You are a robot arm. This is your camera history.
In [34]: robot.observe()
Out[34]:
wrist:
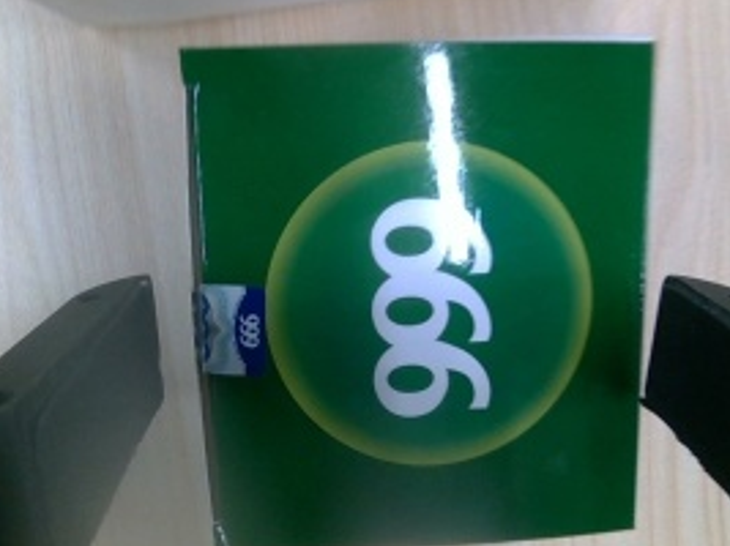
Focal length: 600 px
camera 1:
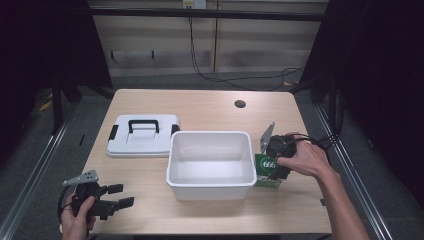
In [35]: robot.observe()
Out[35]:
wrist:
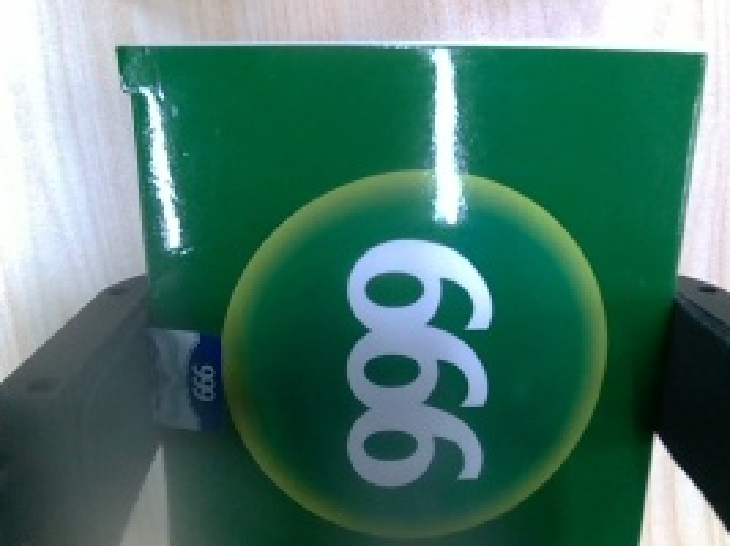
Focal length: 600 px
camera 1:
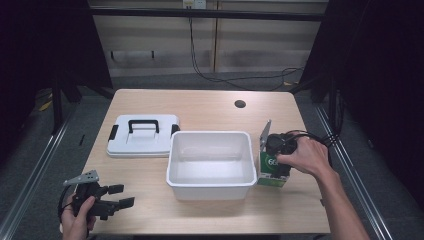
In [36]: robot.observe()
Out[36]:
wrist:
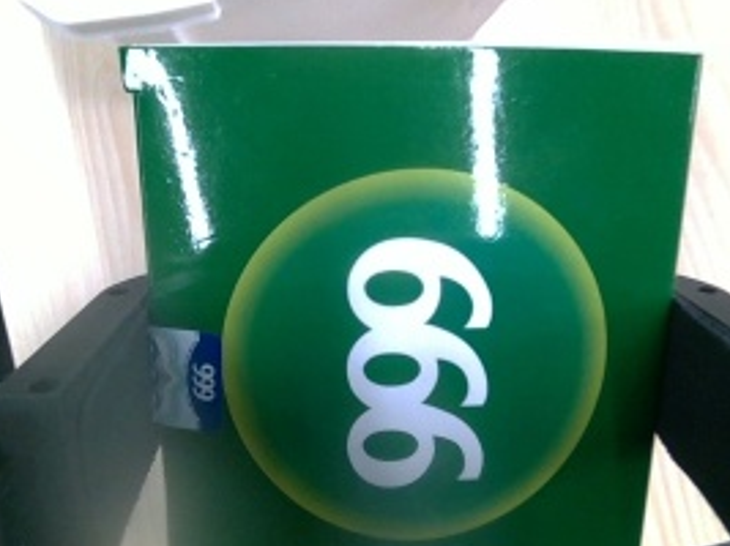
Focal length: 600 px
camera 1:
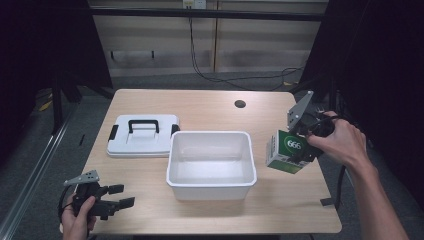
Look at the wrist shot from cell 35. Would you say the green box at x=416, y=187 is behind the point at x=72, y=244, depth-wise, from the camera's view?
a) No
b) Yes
a

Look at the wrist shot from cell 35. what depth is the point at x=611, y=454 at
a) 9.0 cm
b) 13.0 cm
a

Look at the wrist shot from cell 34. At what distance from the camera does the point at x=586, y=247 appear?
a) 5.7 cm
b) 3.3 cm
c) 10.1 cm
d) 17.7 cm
c

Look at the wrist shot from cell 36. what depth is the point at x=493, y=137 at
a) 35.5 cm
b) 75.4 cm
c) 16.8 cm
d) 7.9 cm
d

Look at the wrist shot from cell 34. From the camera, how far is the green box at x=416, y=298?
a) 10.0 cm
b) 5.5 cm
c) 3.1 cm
a

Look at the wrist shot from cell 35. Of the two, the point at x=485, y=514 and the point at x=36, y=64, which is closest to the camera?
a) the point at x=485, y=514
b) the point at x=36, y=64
a

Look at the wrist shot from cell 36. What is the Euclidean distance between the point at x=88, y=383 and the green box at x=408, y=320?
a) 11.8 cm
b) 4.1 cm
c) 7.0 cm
b

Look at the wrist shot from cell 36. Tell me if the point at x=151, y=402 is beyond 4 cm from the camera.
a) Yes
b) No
a

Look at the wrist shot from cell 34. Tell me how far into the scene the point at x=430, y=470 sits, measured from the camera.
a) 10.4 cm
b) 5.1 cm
a

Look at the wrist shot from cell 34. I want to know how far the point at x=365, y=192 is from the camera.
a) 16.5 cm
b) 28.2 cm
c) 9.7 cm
c

